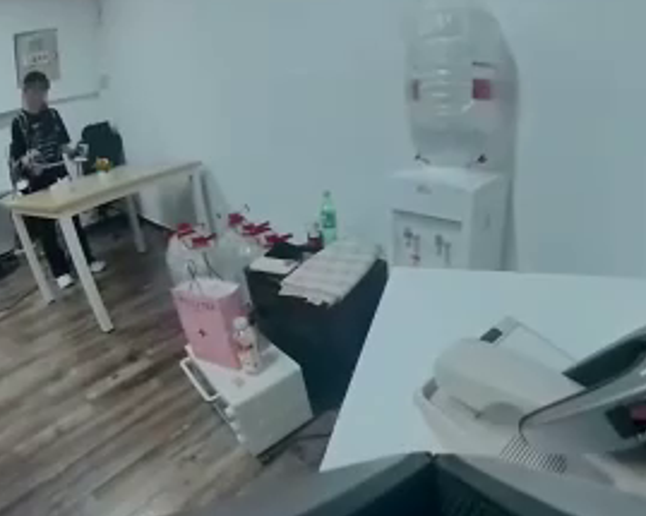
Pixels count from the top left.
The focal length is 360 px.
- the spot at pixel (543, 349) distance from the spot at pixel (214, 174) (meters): 2.49
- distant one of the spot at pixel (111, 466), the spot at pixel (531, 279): spot at pixel (111, 466)
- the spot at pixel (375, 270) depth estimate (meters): 1.30
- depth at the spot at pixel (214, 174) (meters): 2.51
